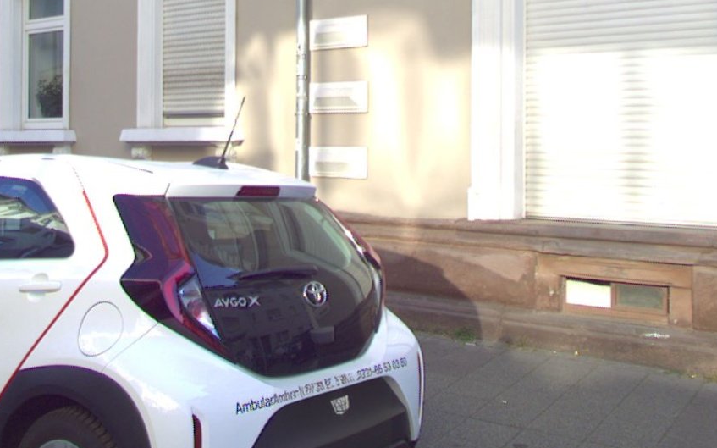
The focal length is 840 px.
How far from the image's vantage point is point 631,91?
20.5 feet

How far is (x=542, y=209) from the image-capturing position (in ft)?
21.7

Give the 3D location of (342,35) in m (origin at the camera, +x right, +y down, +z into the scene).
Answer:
(-0.13, -1.51, 6.94)

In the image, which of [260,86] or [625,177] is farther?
[260,86]

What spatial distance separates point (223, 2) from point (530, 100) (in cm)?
324

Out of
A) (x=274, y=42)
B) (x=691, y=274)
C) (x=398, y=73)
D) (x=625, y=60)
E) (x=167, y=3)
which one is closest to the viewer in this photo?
(x=691, y=274)

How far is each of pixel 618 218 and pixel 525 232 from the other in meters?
0.64

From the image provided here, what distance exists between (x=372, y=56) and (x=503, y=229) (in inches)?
66.7

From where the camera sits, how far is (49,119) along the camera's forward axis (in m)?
9.56

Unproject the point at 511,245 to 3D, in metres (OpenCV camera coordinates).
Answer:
(1.07, 0.13, 6.32)

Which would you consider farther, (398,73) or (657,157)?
(398,73)

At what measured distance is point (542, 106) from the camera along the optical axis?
21.5 feet

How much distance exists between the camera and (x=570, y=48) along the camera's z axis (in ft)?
20.9

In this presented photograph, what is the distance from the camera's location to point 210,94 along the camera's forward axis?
825 cm

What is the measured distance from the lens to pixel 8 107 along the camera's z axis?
965 cm

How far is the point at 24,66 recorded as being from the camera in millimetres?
9713

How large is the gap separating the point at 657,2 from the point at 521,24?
90 cm

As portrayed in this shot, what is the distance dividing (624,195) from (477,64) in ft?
4.45

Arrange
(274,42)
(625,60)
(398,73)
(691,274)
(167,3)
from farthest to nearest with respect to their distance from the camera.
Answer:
1. (167,3)
2. (274,42)
3. (398,73)
4. (625,60)
5. (691,274)

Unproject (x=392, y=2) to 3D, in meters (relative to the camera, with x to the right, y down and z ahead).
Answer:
(0.27, -1.72, 6.74)

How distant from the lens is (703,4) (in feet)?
19.5

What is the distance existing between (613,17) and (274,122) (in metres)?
2.98

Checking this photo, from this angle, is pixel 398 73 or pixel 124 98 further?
pixel 124 98
